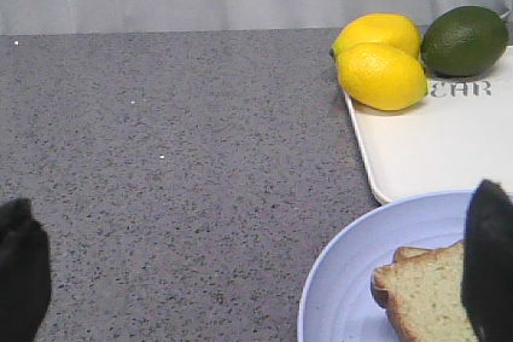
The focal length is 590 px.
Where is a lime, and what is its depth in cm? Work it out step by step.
Pixel: (464, 40)
Endpoints: (423, 42), (508, 42)
Size in pixels = 508 - 423 = 85 px
Actual size: about 7.8 cm
Distance = focal length * actual size / size in pixels = 590 * 7.8 / 85 = 54.1 cm
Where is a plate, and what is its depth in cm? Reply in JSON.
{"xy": [348, 328], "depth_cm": 31.4}
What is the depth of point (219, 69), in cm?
61.6
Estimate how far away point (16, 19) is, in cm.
69.7
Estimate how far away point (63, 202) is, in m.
0.425
